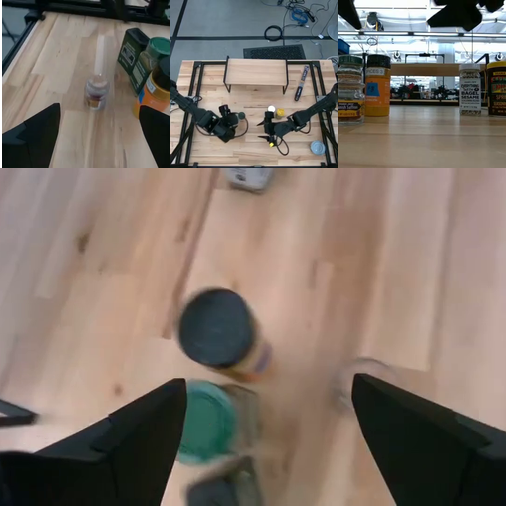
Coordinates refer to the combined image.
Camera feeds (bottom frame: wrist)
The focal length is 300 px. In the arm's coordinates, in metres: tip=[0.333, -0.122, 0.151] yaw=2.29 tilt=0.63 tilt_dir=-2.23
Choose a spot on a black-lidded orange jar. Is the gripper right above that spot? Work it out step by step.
Black-lidded orange jar: at (218, 332)
Spot straight below the gripper: (280, 411)
Error right in the image ≈ -0.029 m
Error up in the image ≈ 0.038 m
Image right, in the arm's axes = (cos(yaw), sin(yaw)) = (cos(2.29), sin(2.29)) = (-0.659, 0.752)
Image up, in the arm's axes = (-sin(yaw), cos(yaw)) = (-0.752, -0.659)
Move = error right * image right + error up * image up = -0.029 * (-0.659, 0.752) + 0.038 * (-0.752, -0.659) = (-0.009, -0.047) m
Goal = tip + move = (0.333, -0.122) + (-0.009, -0.047) = (0.324, -0.169) m
Length of the move = sqrt((-0.009)^2 + (-0.047)^2) = 0.048 m
Lined up (within 0.02 m)? 0.048 >= 0.02, so no
